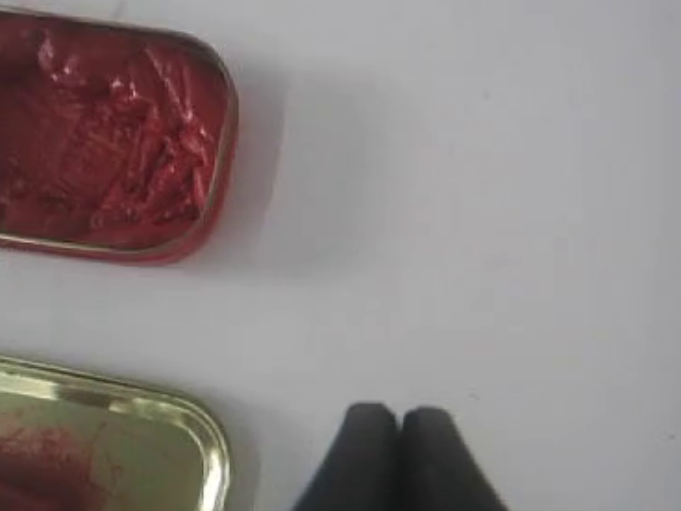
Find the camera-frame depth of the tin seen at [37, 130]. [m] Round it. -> About 0.33 metres.
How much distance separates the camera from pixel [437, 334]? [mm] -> About 315 millimetres.
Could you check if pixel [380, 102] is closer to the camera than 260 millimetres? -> No.
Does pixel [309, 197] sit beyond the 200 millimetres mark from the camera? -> Yes.
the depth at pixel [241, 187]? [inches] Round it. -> About 13 inches.
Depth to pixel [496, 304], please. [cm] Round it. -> About 32 centimetres.
